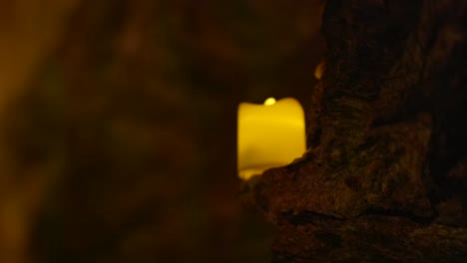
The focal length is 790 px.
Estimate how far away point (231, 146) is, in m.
0.327
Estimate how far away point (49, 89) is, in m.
0.300
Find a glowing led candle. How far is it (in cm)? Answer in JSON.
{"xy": [269, 135], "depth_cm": 44.2}
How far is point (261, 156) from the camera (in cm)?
43.4
